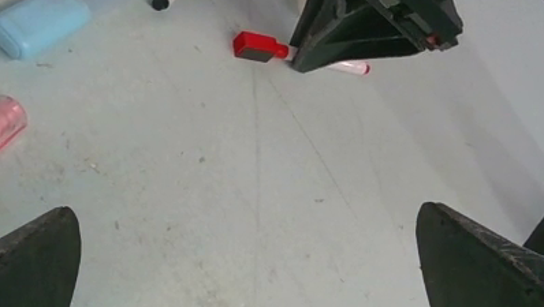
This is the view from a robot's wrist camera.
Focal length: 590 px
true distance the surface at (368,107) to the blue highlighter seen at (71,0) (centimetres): 20.6
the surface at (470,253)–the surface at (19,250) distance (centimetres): 8.7
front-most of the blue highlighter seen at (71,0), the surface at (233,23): blue highlighter seen at (71,0)
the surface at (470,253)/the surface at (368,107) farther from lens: surface at (368,107)
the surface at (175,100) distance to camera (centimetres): 31.0
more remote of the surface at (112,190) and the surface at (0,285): surface at (112,190)
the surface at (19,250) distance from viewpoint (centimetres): 11.0
